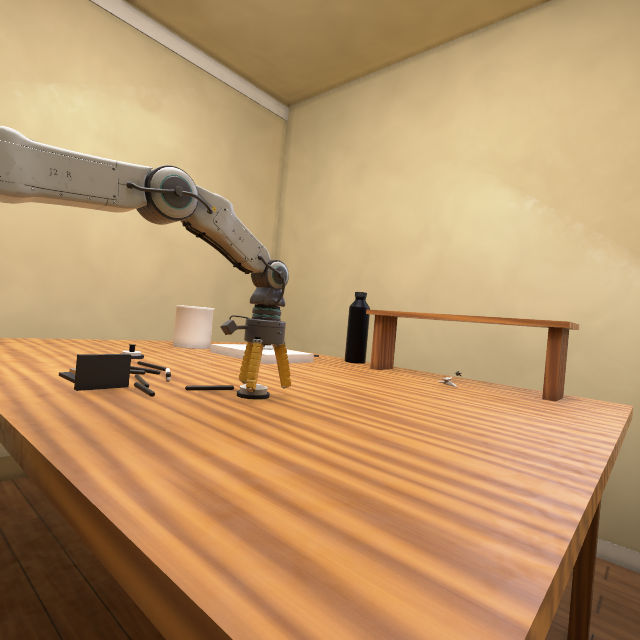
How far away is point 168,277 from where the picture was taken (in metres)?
2.509

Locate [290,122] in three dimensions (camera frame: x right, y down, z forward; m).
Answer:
(-0.235, -1.571, 3.149)

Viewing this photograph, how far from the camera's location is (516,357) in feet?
6.481

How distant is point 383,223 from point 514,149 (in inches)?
32.08

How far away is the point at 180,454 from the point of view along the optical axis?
488 millimetres

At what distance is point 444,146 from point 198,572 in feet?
8.098

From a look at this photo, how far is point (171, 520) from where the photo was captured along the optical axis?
13.22 inches

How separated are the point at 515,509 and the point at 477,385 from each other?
1.025 meters

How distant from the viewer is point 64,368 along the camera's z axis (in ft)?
3.299

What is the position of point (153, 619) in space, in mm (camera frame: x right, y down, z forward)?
(-116, 208, 275)

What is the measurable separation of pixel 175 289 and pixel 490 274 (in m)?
1.886

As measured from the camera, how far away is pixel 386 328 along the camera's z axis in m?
1.605

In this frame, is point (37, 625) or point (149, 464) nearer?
point (149, 464)

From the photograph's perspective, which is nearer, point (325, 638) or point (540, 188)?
point (325, 638)

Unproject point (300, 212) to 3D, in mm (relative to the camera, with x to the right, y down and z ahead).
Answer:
(-149, -820, 3019)

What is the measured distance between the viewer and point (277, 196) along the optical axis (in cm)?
315.3

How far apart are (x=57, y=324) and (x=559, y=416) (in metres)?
2.251

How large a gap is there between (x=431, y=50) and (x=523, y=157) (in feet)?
3.111

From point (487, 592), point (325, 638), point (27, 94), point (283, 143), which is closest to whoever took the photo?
point (325, 638)

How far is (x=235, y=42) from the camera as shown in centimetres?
247.5

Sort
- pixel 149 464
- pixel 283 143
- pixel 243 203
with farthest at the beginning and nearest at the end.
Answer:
pixel 283 143, pixel 243 203, pixel 149 464

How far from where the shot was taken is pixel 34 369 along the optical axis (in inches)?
37.67

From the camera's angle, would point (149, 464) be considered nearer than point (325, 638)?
No
